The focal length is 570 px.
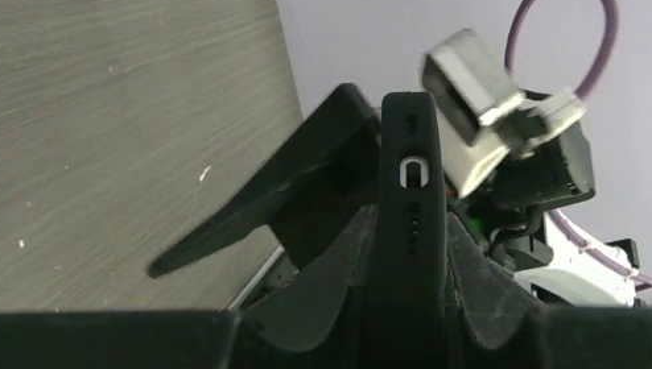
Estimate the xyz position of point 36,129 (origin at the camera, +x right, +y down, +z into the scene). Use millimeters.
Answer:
(-220, -44, 474)

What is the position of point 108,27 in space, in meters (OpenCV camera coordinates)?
(-0.196, -0.146, 0.546)

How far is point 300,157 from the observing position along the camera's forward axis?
0.891 feet

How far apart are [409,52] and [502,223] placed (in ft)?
1.789

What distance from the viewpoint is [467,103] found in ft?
0.751

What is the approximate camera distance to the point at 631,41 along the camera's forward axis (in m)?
0.748

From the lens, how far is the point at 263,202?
272mm

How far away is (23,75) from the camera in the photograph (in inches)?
18.29

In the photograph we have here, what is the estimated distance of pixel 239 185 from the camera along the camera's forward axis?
0.739 m

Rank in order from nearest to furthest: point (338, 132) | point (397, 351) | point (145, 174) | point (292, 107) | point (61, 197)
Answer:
point (397, 351) → point (338, 132) → point (61, 197) → point (145, 174) → point (292, 107)

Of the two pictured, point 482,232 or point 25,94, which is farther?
point 25,94

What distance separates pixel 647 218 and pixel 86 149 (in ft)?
2.577

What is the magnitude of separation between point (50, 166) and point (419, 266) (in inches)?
17.98

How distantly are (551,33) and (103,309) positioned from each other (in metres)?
0.660

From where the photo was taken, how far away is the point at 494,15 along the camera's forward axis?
79.6cm

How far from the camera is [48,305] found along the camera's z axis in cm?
47.6

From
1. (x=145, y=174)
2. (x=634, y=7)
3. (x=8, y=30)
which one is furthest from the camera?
(x=634, y=7)

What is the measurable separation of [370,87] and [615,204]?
1.422ft

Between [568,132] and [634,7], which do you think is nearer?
[568,132]

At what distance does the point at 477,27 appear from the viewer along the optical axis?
0.810 meters

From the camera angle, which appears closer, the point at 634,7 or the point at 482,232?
the point at 482,232

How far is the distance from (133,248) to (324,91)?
0.451 m

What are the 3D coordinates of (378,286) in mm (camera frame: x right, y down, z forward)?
(8, 16, 88)
